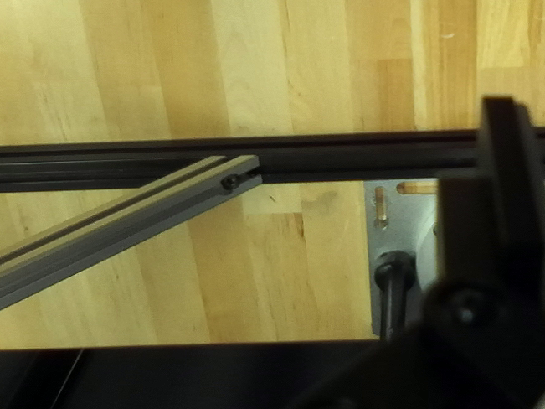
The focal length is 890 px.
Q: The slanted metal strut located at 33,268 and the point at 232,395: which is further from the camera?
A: The point at 232,395
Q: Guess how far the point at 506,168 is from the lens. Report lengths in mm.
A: 118 mm
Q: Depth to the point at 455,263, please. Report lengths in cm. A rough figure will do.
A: 11 cm
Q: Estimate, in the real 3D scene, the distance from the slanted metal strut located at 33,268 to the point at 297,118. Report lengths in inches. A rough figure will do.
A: 6 in
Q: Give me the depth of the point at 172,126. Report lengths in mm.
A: 526 mm
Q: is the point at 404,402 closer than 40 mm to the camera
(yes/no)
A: No
